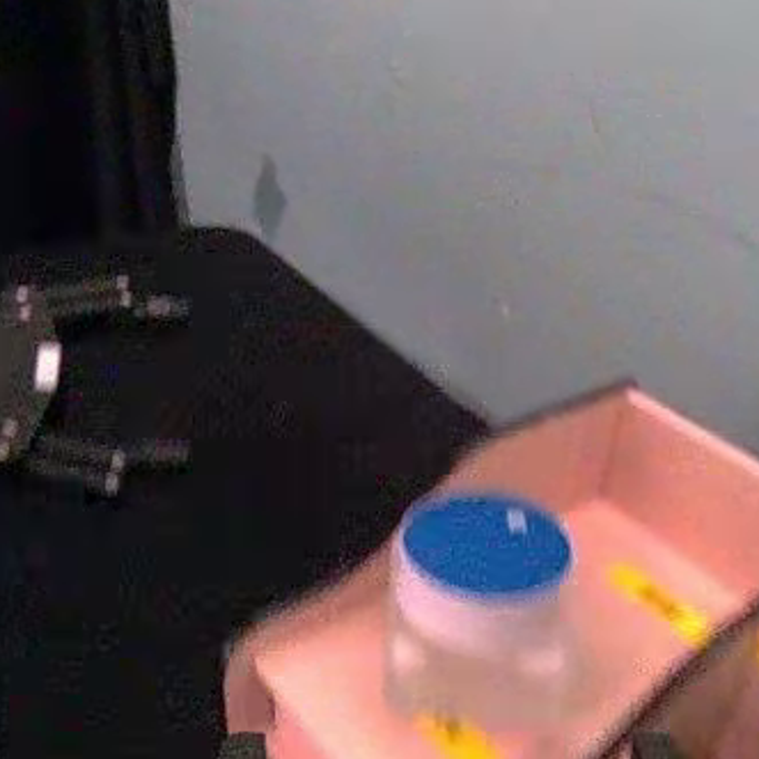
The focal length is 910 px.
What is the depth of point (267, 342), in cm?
67.6
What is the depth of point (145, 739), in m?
0.38
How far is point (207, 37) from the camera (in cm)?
81.3
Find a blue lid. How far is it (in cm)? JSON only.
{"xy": [487, 544], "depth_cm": 27.0}
